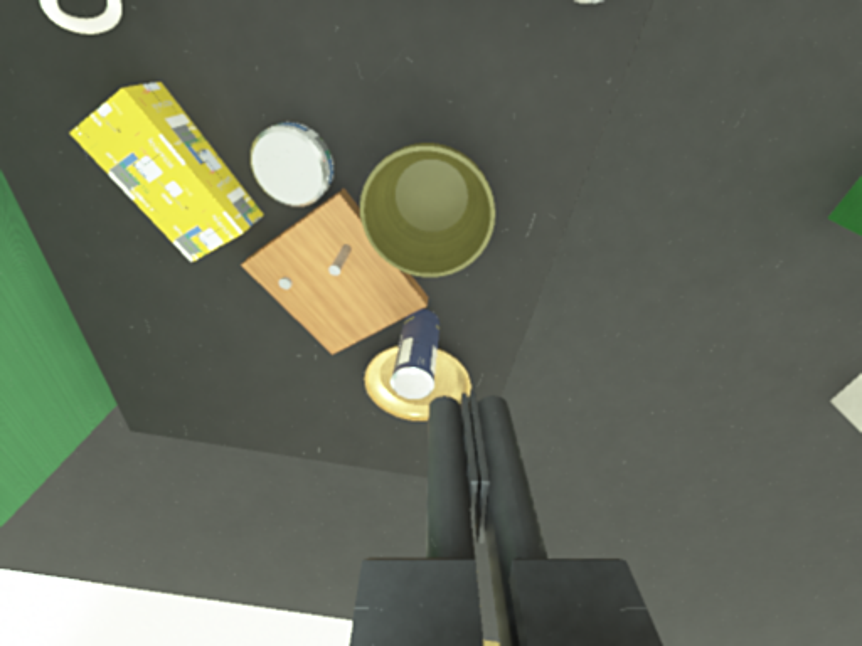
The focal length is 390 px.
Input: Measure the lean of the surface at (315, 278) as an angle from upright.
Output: about 90°
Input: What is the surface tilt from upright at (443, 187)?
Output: about 90°
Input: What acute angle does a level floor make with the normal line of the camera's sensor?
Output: about 53°
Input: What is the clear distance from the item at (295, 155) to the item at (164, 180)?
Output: about 41 mm
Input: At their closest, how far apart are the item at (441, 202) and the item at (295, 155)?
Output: about 53 mm
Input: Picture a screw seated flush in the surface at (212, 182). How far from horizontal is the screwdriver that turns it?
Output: about 1°
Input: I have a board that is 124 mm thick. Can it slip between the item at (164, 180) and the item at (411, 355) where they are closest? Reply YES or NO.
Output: YES
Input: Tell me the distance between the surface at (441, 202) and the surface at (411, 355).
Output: about 189 mm
